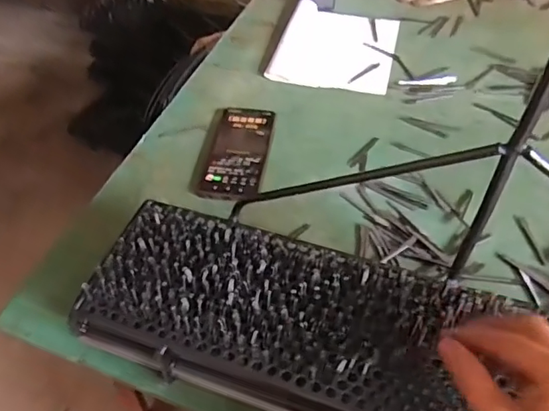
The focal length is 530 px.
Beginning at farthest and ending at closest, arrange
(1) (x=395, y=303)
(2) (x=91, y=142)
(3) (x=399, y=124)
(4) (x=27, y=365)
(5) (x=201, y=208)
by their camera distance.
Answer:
(2) (x=91, y=142), (4) (x=27, y=365), (3) (x=399, y=124), (5) (x=201, y=208), (1) (x=395, y=303)

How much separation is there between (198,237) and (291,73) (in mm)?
392

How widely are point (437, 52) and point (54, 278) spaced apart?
0.636m

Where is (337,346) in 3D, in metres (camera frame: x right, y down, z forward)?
(0.048, 0.109, 0.409)

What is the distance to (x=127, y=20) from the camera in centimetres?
141.3

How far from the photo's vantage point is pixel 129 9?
140.0 cm

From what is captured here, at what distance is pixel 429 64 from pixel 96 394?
34.29 inches

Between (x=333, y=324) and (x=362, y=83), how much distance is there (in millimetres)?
452

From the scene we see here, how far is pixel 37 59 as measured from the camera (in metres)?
1.811

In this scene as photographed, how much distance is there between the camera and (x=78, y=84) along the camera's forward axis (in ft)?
5.467

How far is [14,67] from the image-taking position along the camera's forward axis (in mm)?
1813

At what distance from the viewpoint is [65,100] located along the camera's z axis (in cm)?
164.6

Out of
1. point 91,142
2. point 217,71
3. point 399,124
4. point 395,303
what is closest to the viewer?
point 395,303

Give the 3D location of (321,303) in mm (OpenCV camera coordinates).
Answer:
(38, 80, 432)

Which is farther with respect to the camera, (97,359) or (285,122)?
(285,122)

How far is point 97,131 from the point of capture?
150.0 cm

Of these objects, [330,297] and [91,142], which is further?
[91,142]

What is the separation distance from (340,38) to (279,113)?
0.680 ft

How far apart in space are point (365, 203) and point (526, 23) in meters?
0.481

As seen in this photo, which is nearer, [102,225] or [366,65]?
[102,225]

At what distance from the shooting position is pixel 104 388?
1.048 meters

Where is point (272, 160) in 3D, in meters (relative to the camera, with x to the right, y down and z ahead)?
(-0.003, -0.056, 0.657)

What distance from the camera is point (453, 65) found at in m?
0.797
